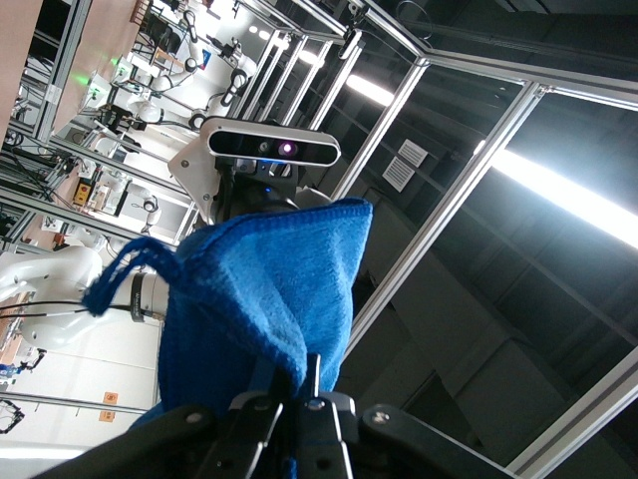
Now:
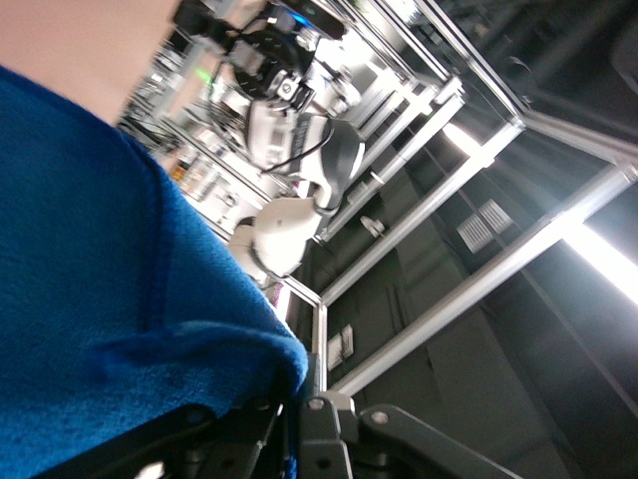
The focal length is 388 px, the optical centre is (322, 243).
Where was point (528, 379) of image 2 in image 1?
[480, 294]
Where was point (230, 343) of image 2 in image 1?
moved
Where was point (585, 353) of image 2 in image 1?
[521, 257]
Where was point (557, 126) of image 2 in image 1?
[462, 59]
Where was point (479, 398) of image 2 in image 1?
[444, 324]
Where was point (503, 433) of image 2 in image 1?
[472, 347]
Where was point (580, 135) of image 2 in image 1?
[485, 64]
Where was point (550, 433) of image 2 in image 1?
[510, 334]
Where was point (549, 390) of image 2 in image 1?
[499, 298]
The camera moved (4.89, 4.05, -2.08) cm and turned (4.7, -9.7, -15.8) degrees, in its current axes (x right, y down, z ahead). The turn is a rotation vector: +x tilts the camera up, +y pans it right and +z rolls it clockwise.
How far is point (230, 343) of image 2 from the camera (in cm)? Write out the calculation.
In image 1: it moved, so can't triangulate
Depth: about 13.2 cm
